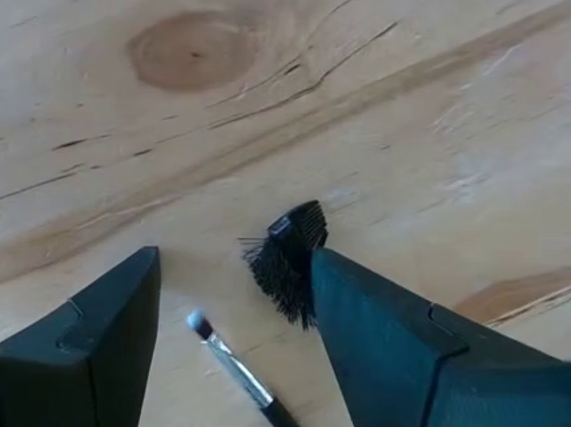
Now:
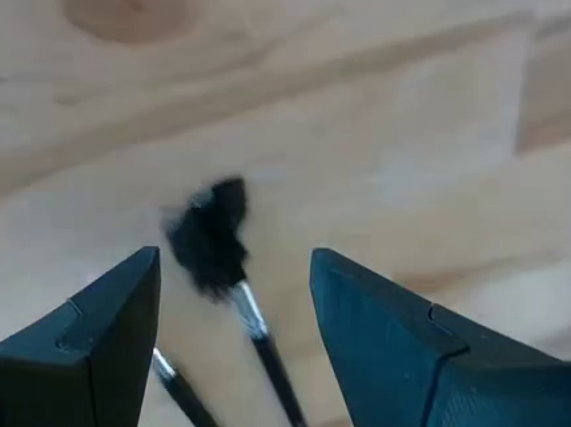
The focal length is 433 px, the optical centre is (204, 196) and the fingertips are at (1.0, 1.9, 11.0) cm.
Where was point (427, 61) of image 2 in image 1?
[495, 59]
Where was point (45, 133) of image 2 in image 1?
[126, 184]
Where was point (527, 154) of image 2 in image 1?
out of view
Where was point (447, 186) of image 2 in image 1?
[539, 184]
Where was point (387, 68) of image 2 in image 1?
[452, 72]
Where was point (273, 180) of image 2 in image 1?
[351, 199]
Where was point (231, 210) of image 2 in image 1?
[308, 234]
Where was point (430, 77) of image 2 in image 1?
[500, 75]
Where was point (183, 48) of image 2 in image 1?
[244, 87]
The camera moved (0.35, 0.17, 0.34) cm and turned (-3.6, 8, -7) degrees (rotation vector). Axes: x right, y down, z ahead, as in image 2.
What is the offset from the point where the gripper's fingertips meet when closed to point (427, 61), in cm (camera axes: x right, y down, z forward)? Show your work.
Match in image 1: (495, 59)
Lens distortion: small
Without the rotation = (495, 59) rotated by (3.6, -8, 7) degrees = (433, 72)
Disparity in y = 72 - 61 = 11 px
Pixels from centre = 72 - 196 = -124 px
Depth = (focal length × move down - pixels from centre × move ahead) / disparity = (433 × 0.17 - (-124) × 0.34) / 11 = (73.61 - (-42.16)) / 11 = 115.77 / 11 = 10.5 cm
Right of the camera = (x - centre x) × depth / focal length = (427 - 204) × 10.5 / 433 = 5.4 cm
Down from the camera = (y - centre y) × depth / focal length = (61 - 196) × 10.5 / 433 = -3.3 cm
Offset = (right, down, depth) - fingertips = (5.4, -3.3, 10.5) - (1.0, 1.9, 11.0) = (4.4, -5.2, -0.5) cm
If I closed now, would that point be between the fingertips? no
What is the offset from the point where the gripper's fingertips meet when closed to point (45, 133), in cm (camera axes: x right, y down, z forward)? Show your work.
Match in image 1: (126, 184)
Lens distortion: small
Without the rotation = (126, 184) rotated by (3.6, -8, 7) degrees = (65, 142)
Disparity in x = 65 - 45 = 20 px
Pixels from centre = 65 - 204 = -139 px
Depth = (focal length × move right - pixels from centre × move ahead) / disparity = (433 × 0.35 - (-139) × 0.34) / 20 = (151.55 - (-47.26)) / 20 = 198.81 / 20 = 9.9 cm
Right of the camera = (x - centre x) × depth / focal length = (45 - 204) × 9.9 / 433 = -3.6 cm
Down from the camera = (y - centre y) × depth / focal length = (133 - 196) × 9.9 / 433 = -1.4 cm
Offset = (right, down, depth) - fingertips = (-3.6, -1.4, 9.9) - (1.0, 1.9, 11.0) = (-4.6, -3.3, -1.1) cm
If I closed now, would that point be between the fingertips? no
